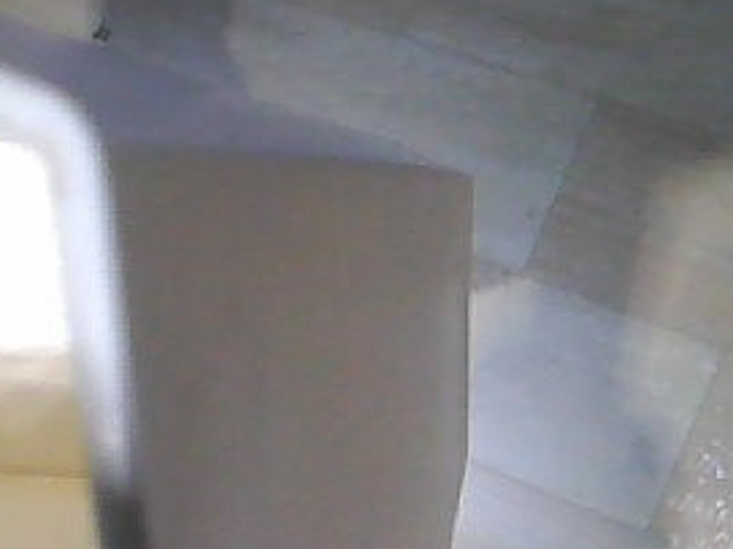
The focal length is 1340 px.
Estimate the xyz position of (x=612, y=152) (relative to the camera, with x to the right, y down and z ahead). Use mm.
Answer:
(208, -102, 1178)

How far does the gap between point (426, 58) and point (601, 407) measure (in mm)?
348

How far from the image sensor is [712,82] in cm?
116.1

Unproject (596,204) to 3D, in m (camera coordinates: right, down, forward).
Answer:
(0.195, -0.059, 1.172)

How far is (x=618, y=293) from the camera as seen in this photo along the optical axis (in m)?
1.149

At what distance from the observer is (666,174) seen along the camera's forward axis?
1.163 m

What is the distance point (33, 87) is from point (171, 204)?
0.67 inches

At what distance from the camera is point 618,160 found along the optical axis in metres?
1.175

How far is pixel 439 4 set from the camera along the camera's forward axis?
1235mm

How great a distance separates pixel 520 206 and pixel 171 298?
1.090 m

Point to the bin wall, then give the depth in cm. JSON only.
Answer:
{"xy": [274, 352], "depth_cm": 14.8}

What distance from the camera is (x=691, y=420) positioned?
1.106 metres

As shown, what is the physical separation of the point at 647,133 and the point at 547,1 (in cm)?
15.1

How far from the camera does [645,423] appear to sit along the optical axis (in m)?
1.116

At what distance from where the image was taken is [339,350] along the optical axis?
18.3cm
